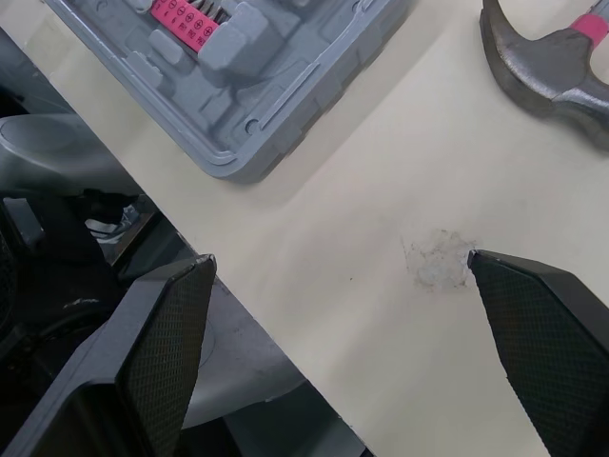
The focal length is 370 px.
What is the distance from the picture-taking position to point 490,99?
14.7 centimetres

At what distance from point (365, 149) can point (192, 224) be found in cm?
9.2

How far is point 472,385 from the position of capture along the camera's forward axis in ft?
0.425

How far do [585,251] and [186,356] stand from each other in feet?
0.425

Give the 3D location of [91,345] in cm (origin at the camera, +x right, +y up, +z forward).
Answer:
(-3.5, -1.9, 6.2)

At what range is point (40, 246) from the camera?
0.251 m

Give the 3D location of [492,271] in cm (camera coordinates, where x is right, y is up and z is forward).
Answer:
(4.6, -1.0, 9.3)

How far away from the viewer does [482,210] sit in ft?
0.460

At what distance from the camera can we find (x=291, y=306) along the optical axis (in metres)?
0.160

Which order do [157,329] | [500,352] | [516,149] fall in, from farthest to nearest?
[516,149] > [500,352] > [157,329]

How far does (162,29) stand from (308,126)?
100 millimetres

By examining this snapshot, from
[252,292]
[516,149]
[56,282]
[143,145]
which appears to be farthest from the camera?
[56,282]

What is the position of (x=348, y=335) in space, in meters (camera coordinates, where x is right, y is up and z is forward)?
(0.017, -0.042, 0.149)

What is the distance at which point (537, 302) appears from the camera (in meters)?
0.075

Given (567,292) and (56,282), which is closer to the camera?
(567,292)

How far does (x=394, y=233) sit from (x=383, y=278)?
0.018 metres

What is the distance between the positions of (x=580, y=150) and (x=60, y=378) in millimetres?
163

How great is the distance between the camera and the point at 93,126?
0.229 meters

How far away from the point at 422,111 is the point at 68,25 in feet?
0.662

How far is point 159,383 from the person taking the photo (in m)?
0.067

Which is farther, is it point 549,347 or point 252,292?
point 252,292

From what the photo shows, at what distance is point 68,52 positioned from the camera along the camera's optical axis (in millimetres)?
250

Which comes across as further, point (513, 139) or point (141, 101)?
point (141, 101)
